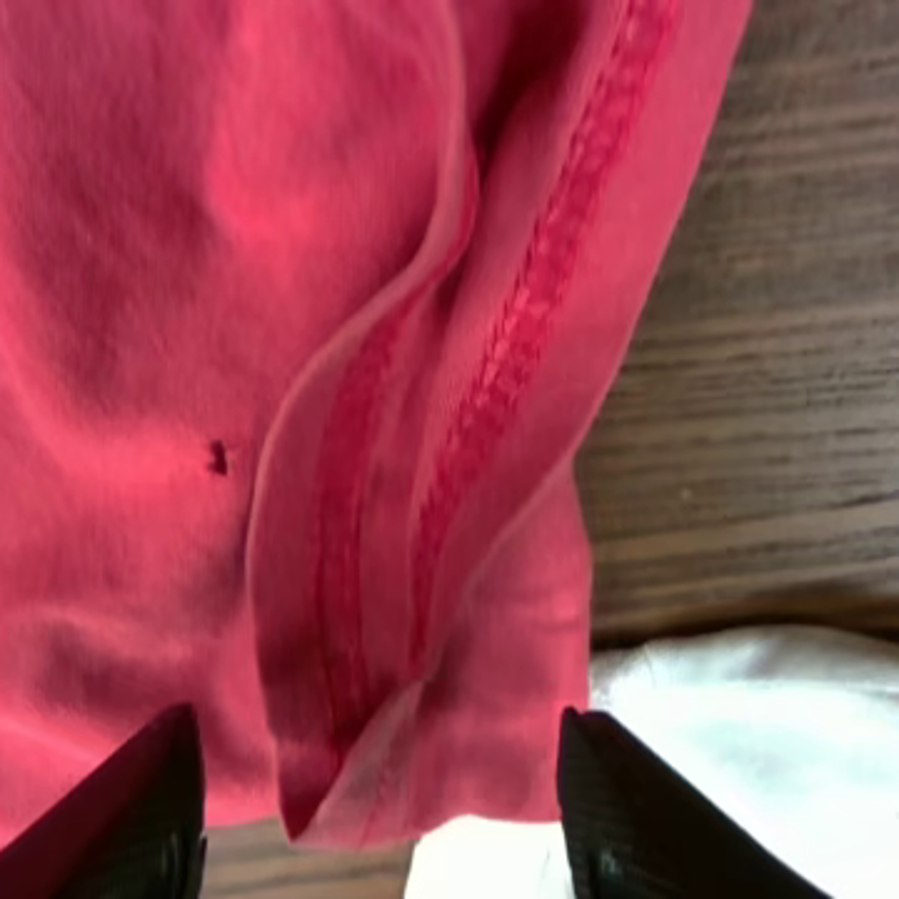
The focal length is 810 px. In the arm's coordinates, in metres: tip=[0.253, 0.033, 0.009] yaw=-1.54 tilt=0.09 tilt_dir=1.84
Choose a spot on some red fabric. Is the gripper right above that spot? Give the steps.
Red fabric: at (133, 290)
Going straight down, the gripper lands at: (409, 654)
Gap right in the picture ≈ -0.034 m
Gap up in the picture ≈ 0.047 m
Picture right, in the arm's axes = (cos(yaw), sin(yaw)) = (cos(-1.54), sin(-1.54)) = (0.031, -1.000)
Picture up, in the arm's axes = (-sin(yaw), cos(yaw)) = (1.000, 0.031)
Move = gap right × picture right + gap up × picture up = -0.034 × (0.031, -1.000) + 0.047 × (1.000, 0.031) = (0.046, 0.035) m
Target = tip + move = (0.253, 0.033) + (0.046, 0.035) = (0.299, 0.068) m
Distance to move = √(0.046² + 0.035²) = 0.058 m
Lined up (within 0.02 m)? 0.058 ≥ 0.02, so no
